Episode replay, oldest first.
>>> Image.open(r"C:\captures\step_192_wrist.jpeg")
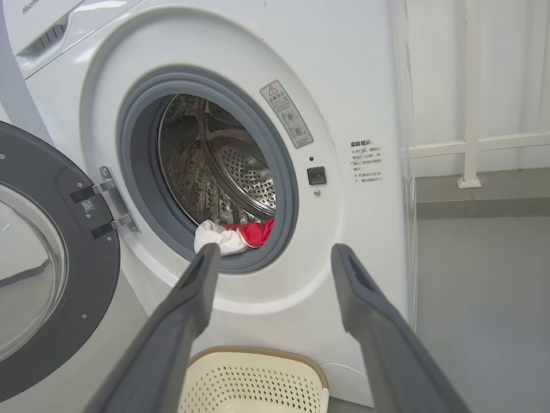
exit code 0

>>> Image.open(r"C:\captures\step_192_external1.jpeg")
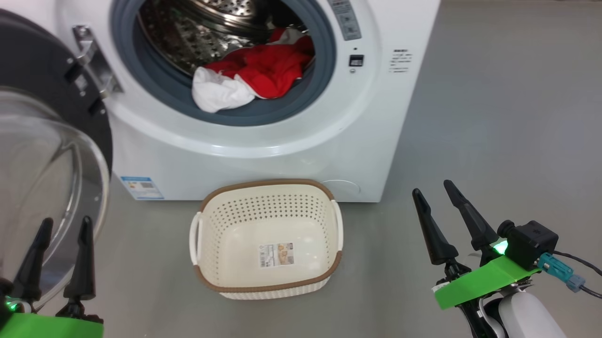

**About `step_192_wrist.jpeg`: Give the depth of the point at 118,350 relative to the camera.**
758 millimetres

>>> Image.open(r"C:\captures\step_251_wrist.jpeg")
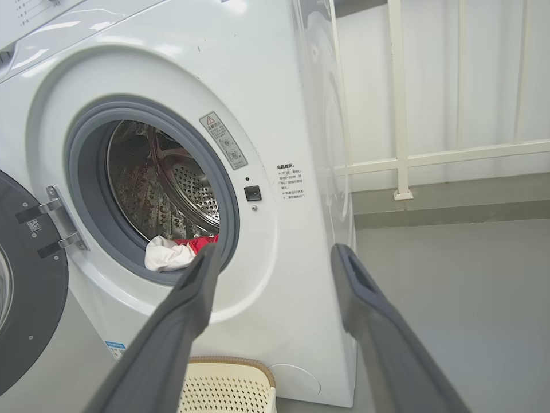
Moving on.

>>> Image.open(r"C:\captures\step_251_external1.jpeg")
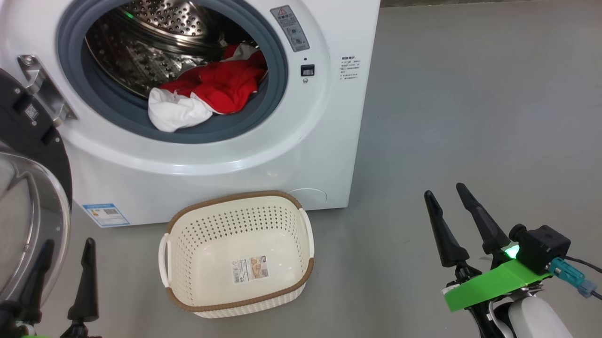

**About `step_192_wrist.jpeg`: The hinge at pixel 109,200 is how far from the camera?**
506 millimetres

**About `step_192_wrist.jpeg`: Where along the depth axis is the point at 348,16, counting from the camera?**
246 millimetres

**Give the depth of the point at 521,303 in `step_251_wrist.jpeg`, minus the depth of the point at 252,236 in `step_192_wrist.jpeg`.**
188 millimetres

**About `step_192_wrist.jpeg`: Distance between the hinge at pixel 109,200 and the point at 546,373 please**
845 millimetres

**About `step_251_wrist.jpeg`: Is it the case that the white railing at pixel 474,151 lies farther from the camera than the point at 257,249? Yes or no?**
yes

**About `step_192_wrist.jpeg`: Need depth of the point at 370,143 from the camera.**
284 millimetres

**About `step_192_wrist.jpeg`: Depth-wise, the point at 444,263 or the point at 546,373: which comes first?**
the point at 546,373

